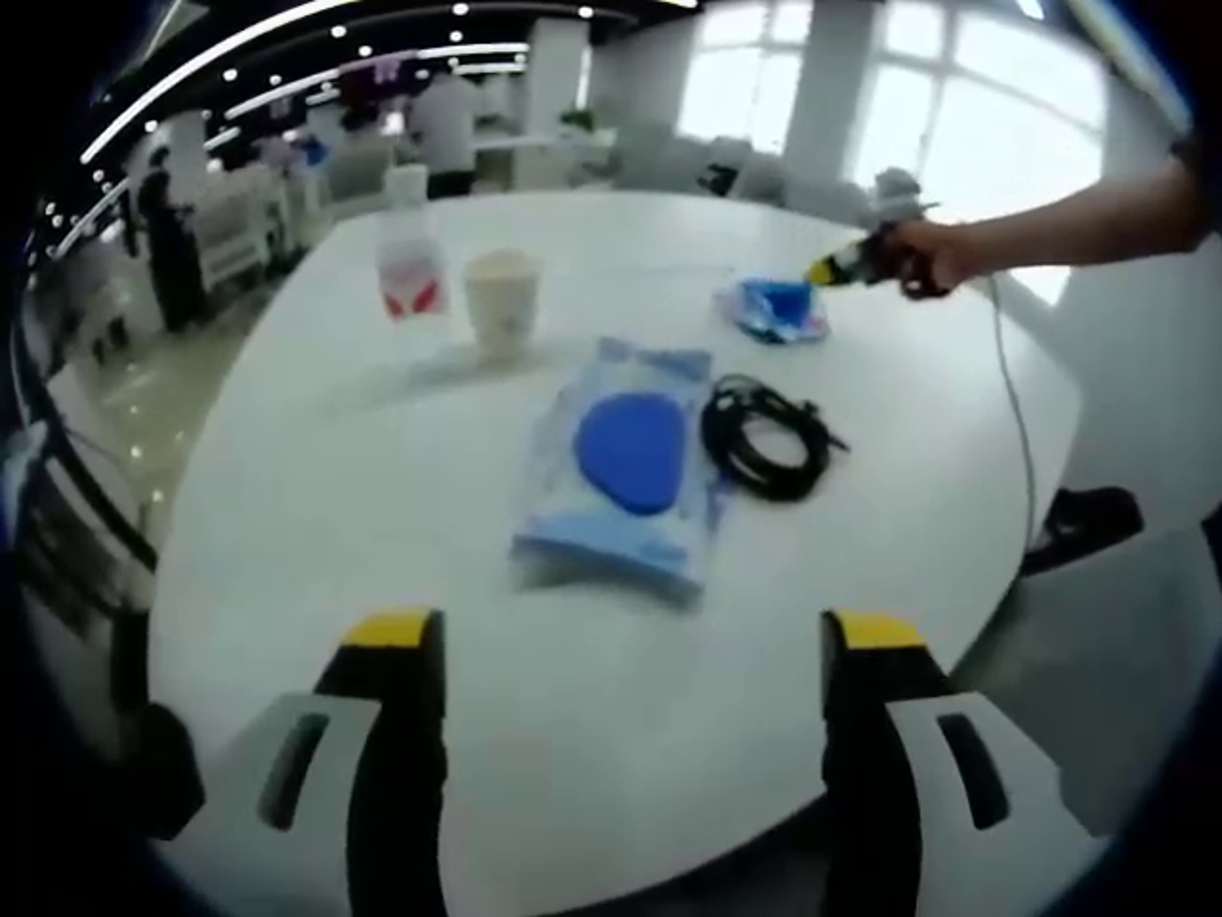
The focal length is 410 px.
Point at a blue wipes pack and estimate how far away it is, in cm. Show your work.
Location: (627, 459)
Edges: (535, 432), (727, 482)
Size in the image = √((727 - 535)² + (482 - 432)²) = 198 px
True size ≈ 13.3 cm
Distance = focal length · true size / size in the image = 410 · 13.3 / 198 = 27.5 cm
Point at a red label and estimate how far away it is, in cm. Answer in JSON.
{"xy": [405, 260], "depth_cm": 23.6}
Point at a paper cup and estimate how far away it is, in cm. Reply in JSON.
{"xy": [501, 300], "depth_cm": 29.7}
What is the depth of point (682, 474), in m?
0.27
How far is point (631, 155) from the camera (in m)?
2.04
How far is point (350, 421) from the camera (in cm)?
27.0
